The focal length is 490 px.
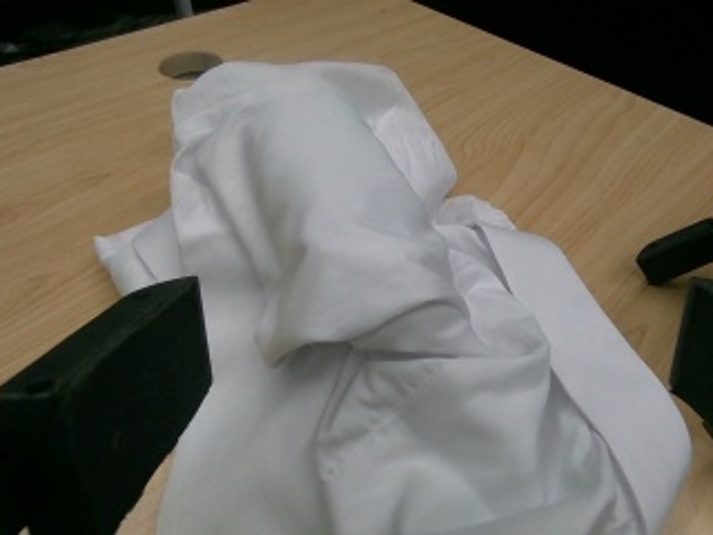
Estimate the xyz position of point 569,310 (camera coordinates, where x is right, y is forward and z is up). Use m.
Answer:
(0.087, 0.192, -0.018)

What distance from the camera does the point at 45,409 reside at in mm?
57

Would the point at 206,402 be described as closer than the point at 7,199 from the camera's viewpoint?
Yes

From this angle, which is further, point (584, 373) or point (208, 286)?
point (208, 286)

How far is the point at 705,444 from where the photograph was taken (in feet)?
0.624

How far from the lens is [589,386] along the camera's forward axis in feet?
0.539

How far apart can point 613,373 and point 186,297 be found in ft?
0.500

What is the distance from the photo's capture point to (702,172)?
318 mm

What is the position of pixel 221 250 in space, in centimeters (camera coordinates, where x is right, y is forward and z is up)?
(-5.6, 20.7, 0.7)

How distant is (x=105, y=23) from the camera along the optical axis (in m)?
1.834

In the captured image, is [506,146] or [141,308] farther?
[506,146]

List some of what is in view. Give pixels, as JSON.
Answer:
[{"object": "cloth", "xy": [364, 335]}]

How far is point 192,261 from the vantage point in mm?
210

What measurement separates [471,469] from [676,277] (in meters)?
0.173

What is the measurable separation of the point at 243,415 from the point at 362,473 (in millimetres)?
59

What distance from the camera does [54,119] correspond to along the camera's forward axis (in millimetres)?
343

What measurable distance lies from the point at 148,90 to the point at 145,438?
1.184 ft

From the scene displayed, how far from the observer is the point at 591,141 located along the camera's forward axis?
1.115 feet
